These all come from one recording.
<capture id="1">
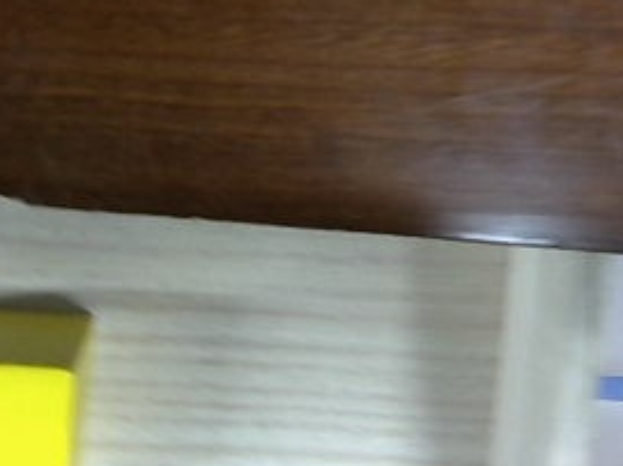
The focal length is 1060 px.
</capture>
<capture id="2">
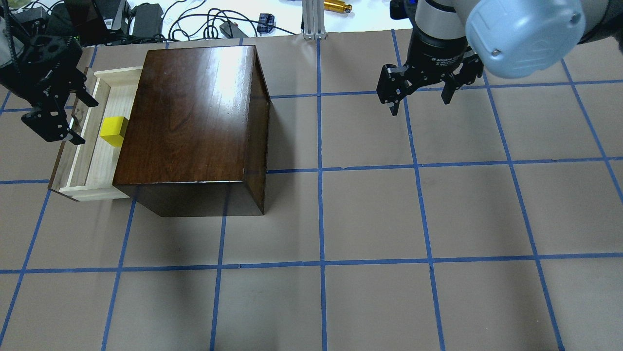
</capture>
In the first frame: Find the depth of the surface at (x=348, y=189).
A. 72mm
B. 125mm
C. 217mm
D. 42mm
C

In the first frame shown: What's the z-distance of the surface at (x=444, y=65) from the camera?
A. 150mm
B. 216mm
B

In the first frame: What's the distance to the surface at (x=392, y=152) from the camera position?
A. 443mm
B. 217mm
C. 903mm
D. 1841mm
B

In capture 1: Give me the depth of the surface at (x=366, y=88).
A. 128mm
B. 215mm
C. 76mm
B

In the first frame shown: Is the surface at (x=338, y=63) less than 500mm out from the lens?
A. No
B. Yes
B

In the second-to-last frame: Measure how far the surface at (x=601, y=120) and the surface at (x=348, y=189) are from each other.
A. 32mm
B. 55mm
B

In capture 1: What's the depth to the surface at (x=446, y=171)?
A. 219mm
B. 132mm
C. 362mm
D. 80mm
A

